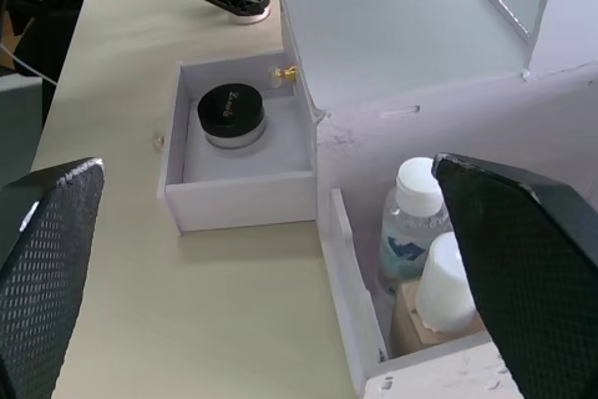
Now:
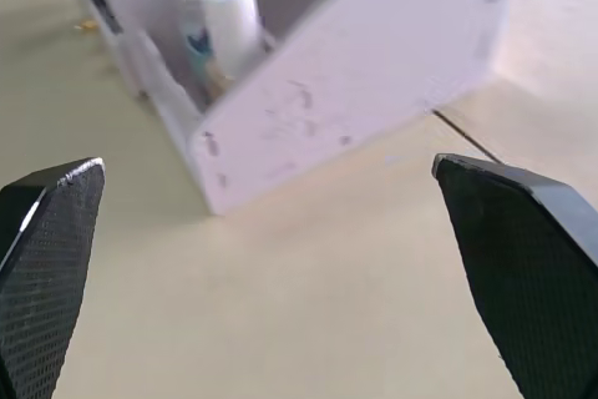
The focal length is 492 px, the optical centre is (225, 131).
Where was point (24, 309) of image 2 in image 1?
on the gripper
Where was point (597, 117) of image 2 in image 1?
out of view
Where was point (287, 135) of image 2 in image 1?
[467, 387]
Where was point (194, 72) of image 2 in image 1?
[381, 264]
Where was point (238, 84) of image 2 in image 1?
[437, 344]
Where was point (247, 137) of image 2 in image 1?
[424, 383]
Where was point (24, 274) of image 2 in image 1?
on the gripper
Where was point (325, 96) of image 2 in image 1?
hidden
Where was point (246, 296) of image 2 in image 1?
out of view
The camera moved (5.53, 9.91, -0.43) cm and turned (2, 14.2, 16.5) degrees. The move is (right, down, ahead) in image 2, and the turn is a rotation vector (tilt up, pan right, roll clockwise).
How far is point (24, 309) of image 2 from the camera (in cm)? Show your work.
Match in image 1: it moves with the camera, so can't triangulate
Depth by eye: about 6.2 cm
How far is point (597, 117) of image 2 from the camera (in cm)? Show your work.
Match in image 1: out of view, so can't triangulate
Depth by eye: about 27.5 cm
